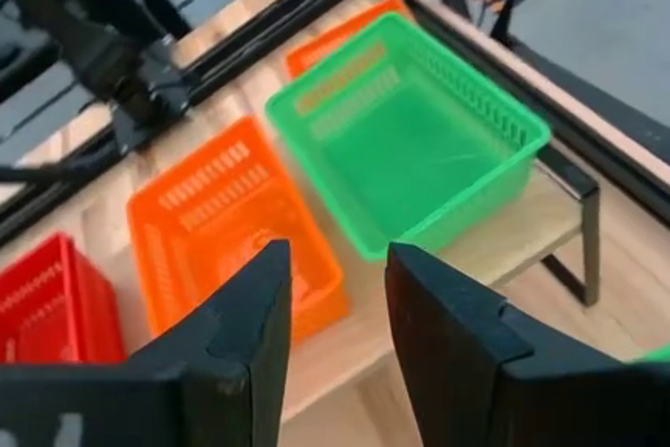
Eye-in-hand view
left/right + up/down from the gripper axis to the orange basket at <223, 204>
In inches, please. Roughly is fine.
Left: 3 inches and down: 4 inches
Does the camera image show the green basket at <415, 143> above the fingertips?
Yes
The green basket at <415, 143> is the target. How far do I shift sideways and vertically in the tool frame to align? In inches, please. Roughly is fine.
Right: 3 inches and down: 2 inches
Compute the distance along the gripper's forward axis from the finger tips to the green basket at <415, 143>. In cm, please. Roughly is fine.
23 centimetres
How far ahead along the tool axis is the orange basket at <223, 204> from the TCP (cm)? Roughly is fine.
26 centimetres
